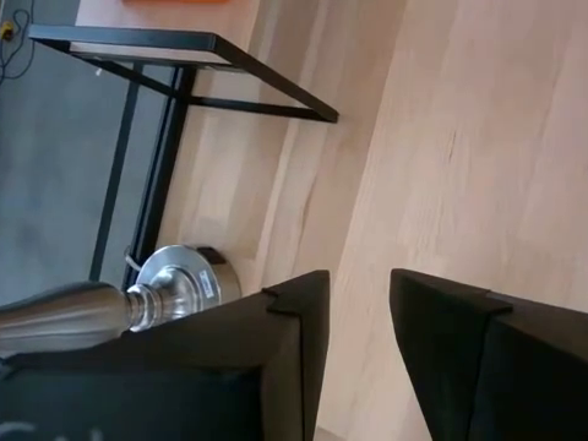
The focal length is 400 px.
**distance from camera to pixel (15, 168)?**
Depth: 2.227 metres.

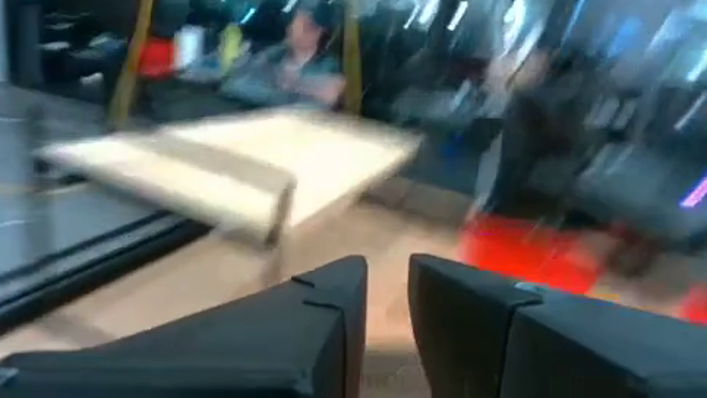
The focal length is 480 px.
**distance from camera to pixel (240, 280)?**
Depth: 0.461 metres.

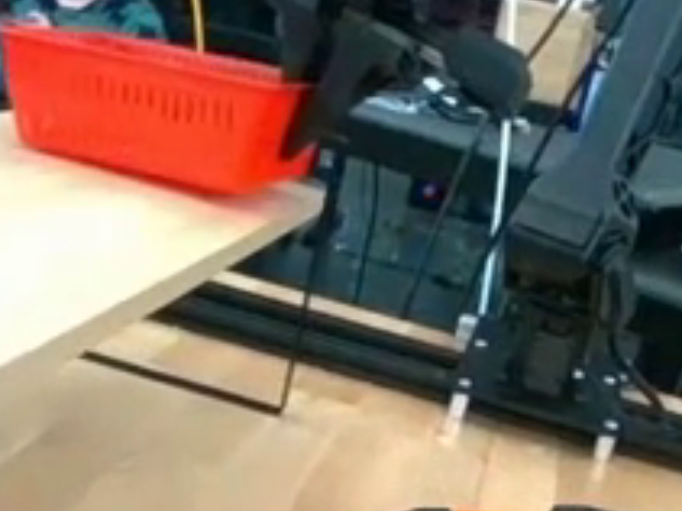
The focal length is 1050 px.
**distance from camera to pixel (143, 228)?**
Depth: 0.445 metres.

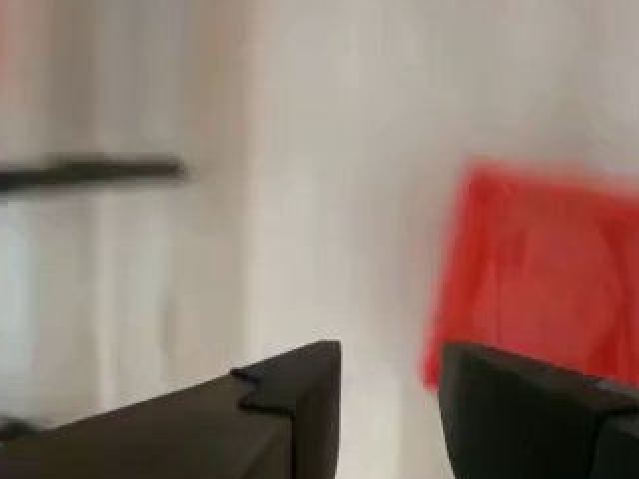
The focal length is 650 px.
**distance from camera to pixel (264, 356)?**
Depth: 0.375 metres.

